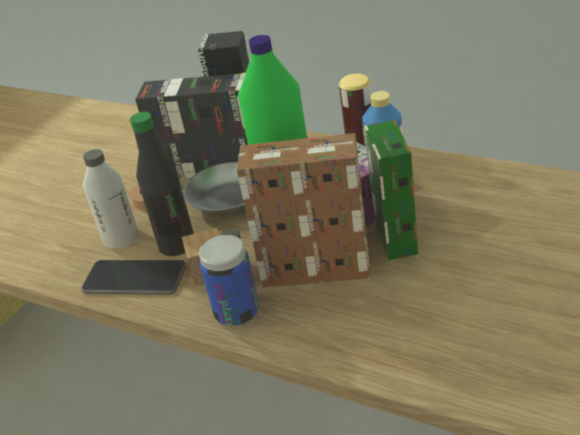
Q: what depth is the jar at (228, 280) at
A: Approx. 1.075 metres
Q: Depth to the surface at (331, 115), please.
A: Approx. 2.776 metres
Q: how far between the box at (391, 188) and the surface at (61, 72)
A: Approx. 2.568 metres
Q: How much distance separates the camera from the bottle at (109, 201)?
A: Approx. 1.261 metres
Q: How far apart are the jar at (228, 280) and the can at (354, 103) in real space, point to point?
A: Approx. 0.436 metres
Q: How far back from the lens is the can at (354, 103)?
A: Approx. 1.362 metres
